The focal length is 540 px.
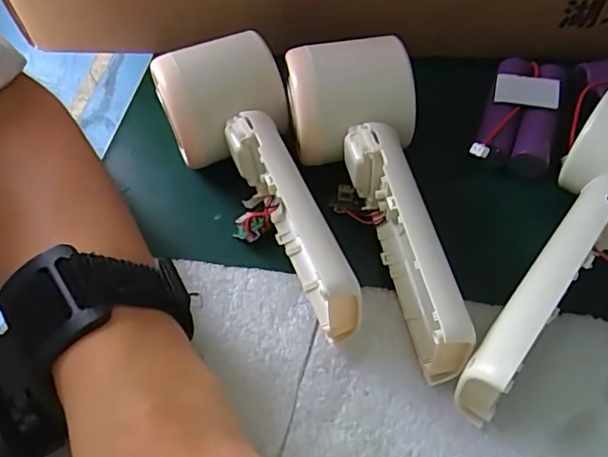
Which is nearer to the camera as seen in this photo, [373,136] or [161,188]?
[373,136]

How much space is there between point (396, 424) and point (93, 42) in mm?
289

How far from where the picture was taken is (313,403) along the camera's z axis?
0.202m

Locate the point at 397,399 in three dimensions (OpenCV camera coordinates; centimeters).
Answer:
(3.5, 6.4, 20.1)

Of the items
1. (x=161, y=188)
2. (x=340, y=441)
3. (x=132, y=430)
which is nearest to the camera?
(x=132, y=430)

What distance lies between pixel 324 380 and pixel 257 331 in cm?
3.4

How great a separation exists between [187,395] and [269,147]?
10.3 cm

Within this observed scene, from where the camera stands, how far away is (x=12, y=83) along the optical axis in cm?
24.5

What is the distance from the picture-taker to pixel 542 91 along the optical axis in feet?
0.881

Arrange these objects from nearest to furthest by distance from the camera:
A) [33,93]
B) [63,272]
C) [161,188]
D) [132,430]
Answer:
[132,430]
[63,272]
[33,93]
[161,188]

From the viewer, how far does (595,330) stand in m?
0.210

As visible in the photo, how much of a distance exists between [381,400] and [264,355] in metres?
0.048

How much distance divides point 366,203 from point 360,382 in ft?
0.270

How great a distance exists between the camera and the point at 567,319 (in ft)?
0.705

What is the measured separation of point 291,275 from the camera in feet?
0.769

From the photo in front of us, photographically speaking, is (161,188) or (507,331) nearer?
(507,331)

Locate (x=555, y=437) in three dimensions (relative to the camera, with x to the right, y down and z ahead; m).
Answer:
(0.088, 0.073, 0.187)

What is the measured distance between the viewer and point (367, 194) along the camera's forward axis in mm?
244

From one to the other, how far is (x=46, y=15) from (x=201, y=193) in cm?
15.8

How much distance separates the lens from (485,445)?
0.619 ft

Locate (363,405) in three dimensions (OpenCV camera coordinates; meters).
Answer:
(0.022, 0.066, 0.201)

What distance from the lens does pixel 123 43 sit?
33.7 centimetres

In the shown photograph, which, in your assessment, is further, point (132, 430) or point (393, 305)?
point (393, 305)
